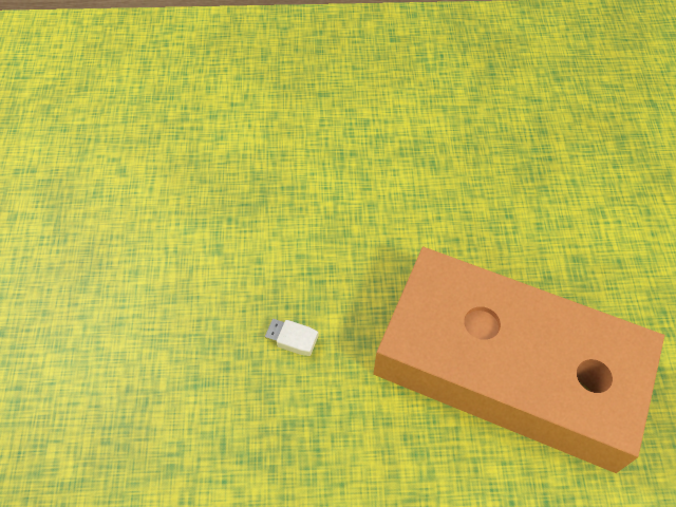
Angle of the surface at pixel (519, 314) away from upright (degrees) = 90°
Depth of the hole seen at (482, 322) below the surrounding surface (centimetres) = 0.6 cm
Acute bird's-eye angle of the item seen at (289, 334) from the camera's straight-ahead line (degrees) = 72°
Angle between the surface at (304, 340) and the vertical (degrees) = 88°
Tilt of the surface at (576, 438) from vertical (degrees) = 1°
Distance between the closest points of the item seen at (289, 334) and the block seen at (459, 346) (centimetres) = 4.3 cm
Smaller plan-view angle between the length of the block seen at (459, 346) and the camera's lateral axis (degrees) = 23°
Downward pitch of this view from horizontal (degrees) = 59°
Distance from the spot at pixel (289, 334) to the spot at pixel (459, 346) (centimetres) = 11.1 cm
